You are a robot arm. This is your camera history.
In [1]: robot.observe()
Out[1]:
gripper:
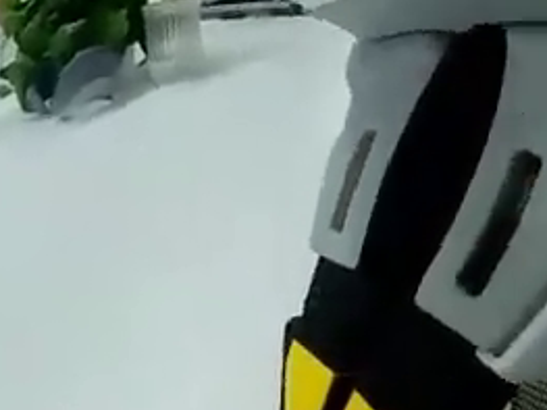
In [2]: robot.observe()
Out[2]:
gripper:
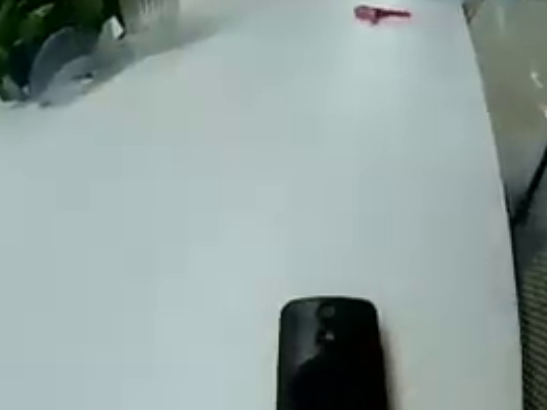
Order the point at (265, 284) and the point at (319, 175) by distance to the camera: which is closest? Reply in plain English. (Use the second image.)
Between the point at (265, 284) and the point at (319, 175), the lens is nearest to the point at (265, 284).

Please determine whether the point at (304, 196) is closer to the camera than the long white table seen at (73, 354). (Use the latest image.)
no

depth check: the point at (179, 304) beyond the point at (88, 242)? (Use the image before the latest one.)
no

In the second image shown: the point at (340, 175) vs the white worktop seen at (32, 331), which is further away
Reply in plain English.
Between the point at (340, 175) and the white worktop seen at (32, 331), the one lying at greater depth is the point at (340, 175).

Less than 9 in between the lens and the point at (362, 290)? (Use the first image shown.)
yes

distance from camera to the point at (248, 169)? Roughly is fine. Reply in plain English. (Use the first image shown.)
Relative to the camera, the point at (248, 169) sits at a depth of 13 in.

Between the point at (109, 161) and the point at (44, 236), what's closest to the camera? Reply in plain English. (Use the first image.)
Between the point at (109, 161) and the point at (44, 236), the one more in the foreground is the point at (44, 236).

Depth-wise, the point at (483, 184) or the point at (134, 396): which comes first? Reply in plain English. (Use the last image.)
Of the two, the point at (483, 184) and the point at (134, 396), the one nearest the camera is the point at (134, 396).

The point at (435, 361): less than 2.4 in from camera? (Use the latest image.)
no

